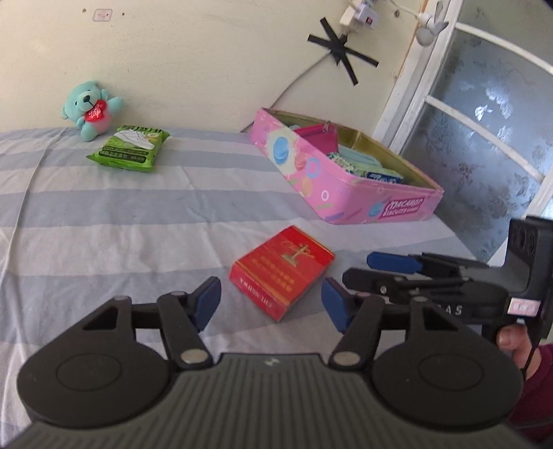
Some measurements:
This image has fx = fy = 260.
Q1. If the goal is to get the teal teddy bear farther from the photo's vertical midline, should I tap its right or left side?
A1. right

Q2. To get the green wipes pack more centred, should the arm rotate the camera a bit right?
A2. no

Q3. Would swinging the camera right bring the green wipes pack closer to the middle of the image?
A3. no

